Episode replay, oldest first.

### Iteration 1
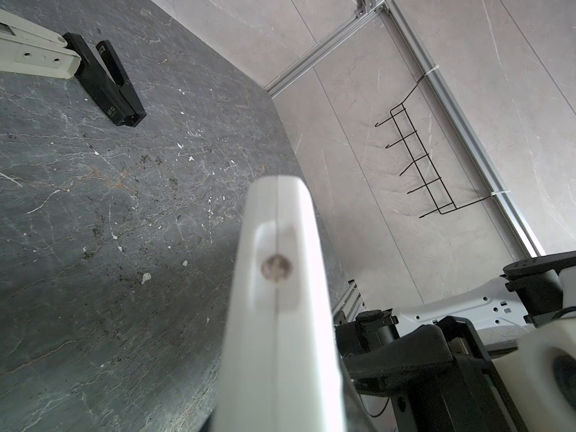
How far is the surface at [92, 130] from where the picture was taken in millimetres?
277 mm

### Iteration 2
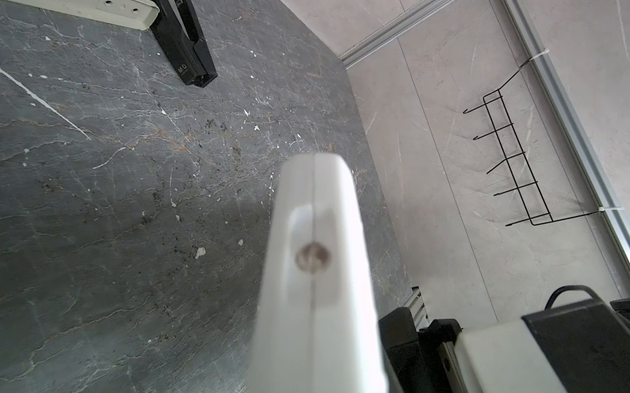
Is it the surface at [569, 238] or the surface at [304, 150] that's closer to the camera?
the surface at [304, 150]
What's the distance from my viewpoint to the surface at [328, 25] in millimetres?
780 mm
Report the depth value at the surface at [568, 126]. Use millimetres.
607 mm
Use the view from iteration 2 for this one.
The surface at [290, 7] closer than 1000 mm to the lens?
yes
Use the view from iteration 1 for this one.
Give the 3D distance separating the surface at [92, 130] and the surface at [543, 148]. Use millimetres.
946 mm
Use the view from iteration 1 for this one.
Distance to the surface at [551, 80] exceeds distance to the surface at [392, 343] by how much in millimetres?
447 mm
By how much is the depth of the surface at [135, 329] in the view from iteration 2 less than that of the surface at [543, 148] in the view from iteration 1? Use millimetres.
387 mm
